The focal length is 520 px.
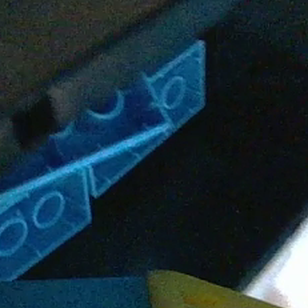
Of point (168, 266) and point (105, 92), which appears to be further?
point (168, 266)

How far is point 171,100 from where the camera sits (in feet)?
0.62

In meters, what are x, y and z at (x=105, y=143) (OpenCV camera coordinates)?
(-0.014, -0.003, 0.149)

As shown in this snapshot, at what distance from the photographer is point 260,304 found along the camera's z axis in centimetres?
8.1

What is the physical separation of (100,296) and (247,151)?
13.8cm

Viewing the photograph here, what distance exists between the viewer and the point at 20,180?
13.0 cm

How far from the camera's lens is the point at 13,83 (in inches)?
2.89

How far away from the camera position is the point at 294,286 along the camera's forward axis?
0.26m

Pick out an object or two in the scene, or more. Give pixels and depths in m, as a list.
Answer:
- black bin (63, 11): 0.103 m

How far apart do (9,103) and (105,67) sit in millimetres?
18

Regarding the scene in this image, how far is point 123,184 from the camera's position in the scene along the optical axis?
20.4cm

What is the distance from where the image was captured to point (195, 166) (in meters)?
0.21

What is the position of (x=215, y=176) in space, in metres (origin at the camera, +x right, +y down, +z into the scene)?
(0.022, 0.008, 0.208)

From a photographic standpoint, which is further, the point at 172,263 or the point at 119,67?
the point at 172,263

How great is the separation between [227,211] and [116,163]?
0.04 meters

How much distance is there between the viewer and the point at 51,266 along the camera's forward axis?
7.09 inches

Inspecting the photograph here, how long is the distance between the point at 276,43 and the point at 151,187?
69mm

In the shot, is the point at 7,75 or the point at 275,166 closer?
the point at 7,75
